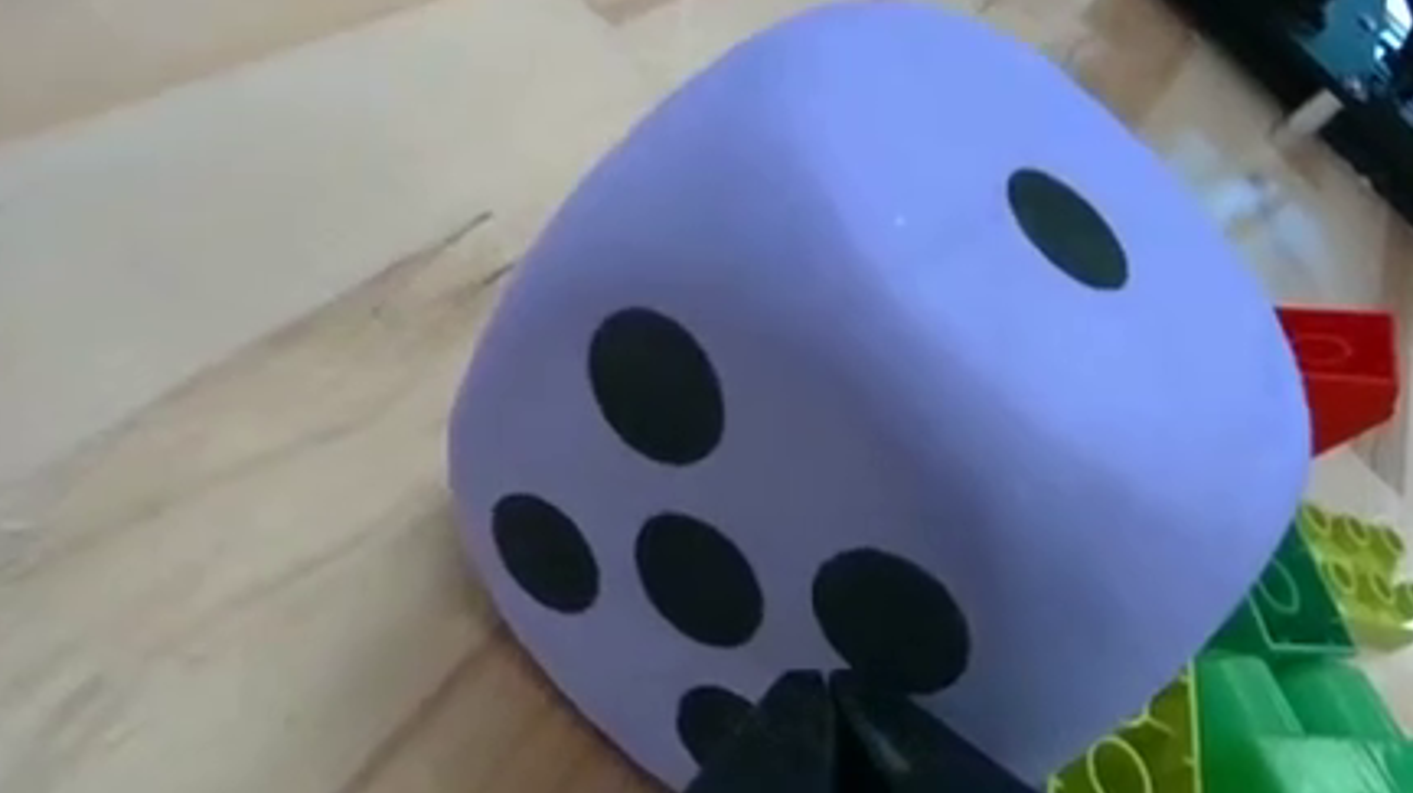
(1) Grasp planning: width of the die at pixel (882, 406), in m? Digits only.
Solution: 0.099
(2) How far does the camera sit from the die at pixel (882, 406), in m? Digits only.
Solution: 0.094
